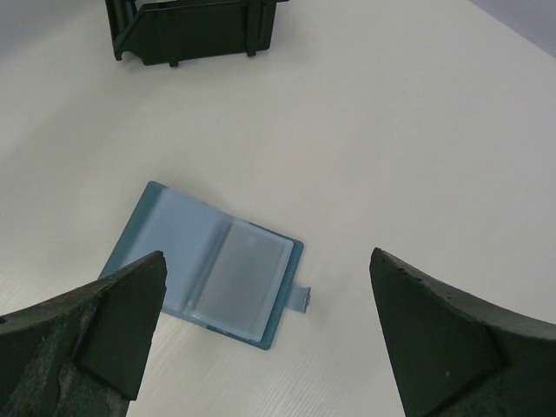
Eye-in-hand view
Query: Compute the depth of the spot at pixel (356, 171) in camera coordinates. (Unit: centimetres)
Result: approx. 36.9cm
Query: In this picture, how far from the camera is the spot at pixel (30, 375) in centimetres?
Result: approx. 6.5cm
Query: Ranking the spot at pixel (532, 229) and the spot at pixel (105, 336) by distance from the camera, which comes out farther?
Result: the spot at pixel (532, 229)
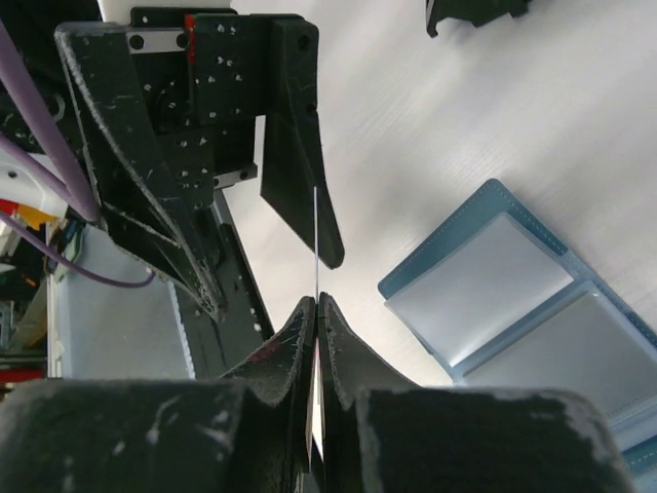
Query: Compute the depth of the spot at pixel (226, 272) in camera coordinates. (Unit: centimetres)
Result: approx. 44.8cm
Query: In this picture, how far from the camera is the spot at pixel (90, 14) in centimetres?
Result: approx. 19.9cm
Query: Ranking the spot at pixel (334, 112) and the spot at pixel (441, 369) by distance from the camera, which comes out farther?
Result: the spot at pixel (334, 112)
